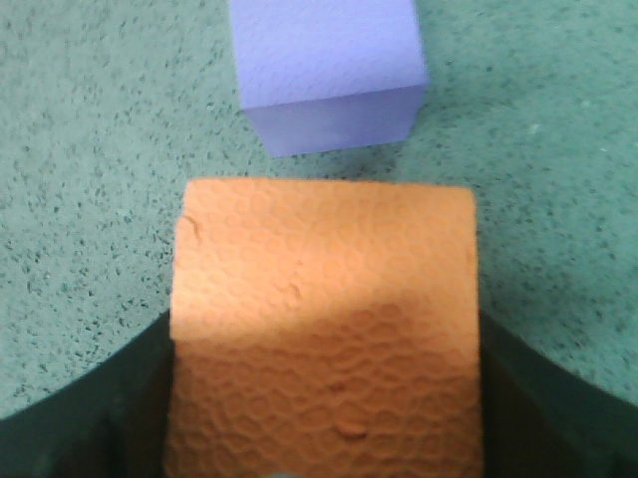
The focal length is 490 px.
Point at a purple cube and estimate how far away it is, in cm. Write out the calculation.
Position in the image: (333, 75)
Edge pixels: (238, 80), (423, 60)
Apparent size = sqrt((423 - 238)**2 + (80 - 60)**2) = 186 px
Actual size ~ 6.0 cm
Depth = focal length * actual size / apparent size = 490 * 6.0 / 186 = 15.8 cm
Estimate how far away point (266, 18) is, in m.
0.162
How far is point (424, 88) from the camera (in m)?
0.157
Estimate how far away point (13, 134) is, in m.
0.225
